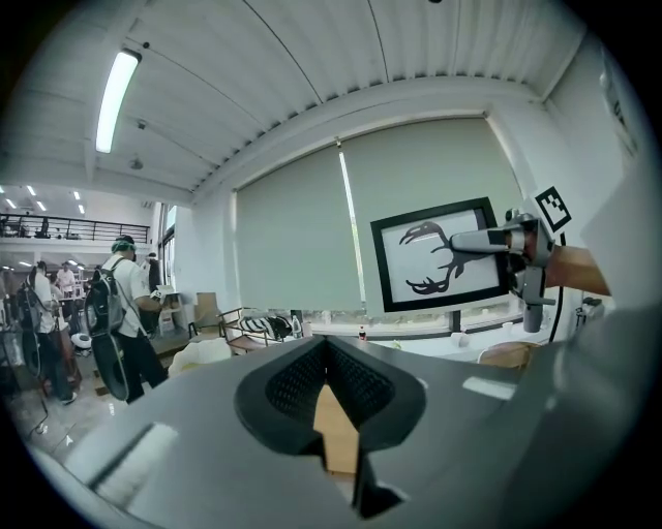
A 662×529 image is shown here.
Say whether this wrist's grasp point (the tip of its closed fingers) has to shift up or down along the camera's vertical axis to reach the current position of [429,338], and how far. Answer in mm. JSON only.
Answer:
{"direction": "down", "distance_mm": 690}

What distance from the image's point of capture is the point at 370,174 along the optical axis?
1.413m

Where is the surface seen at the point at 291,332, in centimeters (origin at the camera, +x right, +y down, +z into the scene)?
(-39.2, 73.6, 154.9)

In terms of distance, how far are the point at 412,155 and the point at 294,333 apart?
7.175 ft

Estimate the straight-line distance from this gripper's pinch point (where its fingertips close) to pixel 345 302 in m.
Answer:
1.445

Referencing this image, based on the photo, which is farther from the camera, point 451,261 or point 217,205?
point 217,205

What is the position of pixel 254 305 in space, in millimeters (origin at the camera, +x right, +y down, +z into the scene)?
(-1000, 582, 1980)

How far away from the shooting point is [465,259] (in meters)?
0.189

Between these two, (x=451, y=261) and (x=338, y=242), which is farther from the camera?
(x=338, y=242)

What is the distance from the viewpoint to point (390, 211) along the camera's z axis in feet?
4.431

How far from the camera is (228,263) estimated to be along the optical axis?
2.018 meters

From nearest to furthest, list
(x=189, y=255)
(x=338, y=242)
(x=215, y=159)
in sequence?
1. (x=338, y=242)
2. (x=215, y=159)
3. (x=189, y=255)

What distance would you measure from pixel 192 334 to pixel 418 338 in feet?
9.306

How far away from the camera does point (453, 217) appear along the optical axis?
196 mm

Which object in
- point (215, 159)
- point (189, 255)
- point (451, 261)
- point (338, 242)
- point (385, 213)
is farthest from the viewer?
point (189, 255)

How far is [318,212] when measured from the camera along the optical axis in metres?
1.624

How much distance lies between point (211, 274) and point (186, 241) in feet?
4.247

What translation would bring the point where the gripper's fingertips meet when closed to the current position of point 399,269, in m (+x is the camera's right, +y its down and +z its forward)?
(0.109, -0.043, 0.133)

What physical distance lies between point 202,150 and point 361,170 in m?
2.144

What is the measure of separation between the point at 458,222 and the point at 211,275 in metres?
2.793

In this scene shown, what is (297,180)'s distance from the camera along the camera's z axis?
1.732m

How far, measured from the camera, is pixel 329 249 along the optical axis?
1.574 meters

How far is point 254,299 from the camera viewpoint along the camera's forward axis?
1.980m

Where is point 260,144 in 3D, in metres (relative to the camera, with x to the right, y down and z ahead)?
(-0.870, -1.523, 1.620)

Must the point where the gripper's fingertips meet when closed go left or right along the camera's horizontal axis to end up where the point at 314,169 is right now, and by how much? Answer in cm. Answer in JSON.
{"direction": "left", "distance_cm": 16.1}

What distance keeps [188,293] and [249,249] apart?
1941 millimetres

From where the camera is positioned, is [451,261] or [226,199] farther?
[226,199]
